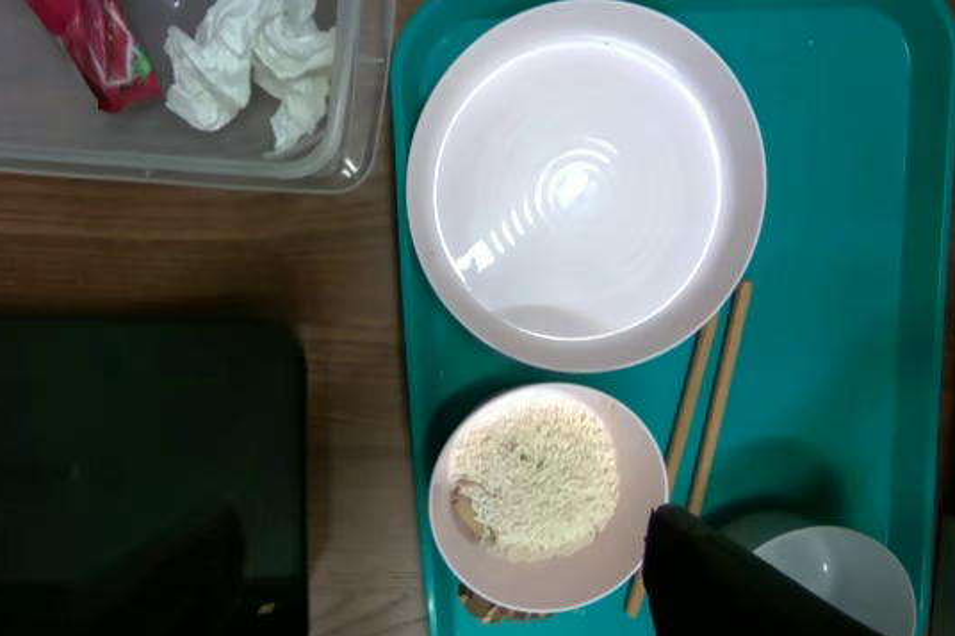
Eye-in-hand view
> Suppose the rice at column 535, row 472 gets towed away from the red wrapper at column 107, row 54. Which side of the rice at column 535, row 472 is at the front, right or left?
right
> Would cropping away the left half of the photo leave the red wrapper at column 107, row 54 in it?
no
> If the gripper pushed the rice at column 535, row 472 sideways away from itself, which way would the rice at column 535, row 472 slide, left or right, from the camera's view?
right
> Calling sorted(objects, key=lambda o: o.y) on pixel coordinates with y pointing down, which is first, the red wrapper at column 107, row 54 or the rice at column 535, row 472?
the red wrapper
